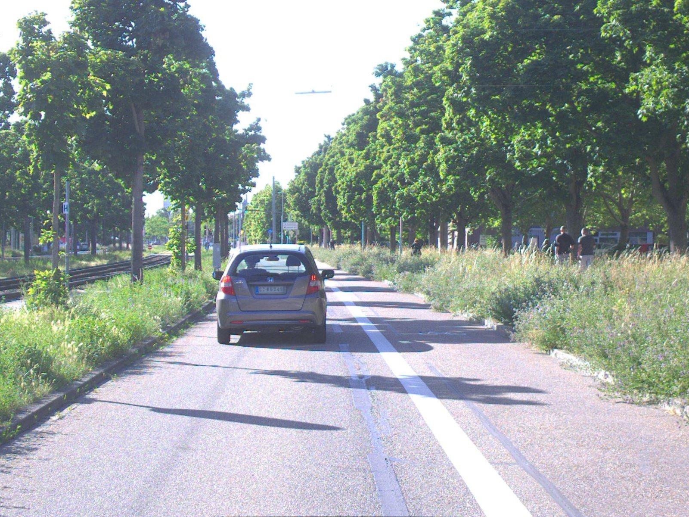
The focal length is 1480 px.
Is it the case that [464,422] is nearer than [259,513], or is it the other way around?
[259,513]

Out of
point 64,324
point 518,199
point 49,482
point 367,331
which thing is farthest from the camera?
point 518,199

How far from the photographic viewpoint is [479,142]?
55083 mm

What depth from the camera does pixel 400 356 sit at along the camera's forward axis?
19.8 metres

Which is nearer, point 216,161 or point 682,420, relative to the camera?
point 682,420

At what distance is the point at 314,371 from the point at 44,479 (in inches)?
328

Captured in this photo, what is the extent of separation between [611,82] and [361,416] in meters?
33.8

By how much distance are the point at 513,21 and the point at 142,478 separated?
3349cm

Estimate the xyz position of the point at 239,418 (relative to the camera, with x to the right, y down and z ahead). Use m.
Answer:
(-0.91, 1.39, 12.85)

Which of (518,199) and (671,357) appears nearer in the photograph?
(671,357)

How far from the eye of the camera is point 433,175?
71.2 metres

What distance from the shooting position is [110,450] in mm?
10853

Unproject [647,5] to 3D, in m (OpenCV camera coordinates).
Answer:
(6.83, -5.67, 33.39)

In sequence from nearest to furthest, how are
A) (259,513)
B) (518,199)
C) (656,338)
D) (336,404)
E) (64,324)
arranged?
(259,513) → (336,404) → (656,338) → (64,324) → (518,199)

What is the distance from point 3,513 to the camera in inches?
325

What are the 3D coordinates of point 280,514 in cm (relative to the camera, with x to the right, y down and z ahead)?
(-36, 143, 829)

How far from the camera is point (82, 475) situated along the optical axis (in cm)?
969

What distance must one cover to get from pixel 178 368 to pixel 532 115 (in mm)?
24757

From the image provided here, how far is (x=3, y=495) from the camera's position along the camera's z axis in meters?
8.87

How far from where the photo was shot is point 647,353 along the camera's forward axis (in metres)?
13.7

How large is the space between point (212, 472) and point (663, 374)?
4.86 meters

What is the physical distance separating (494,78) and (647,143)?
15.3ft

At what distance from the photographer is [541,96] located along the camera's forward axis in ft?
134
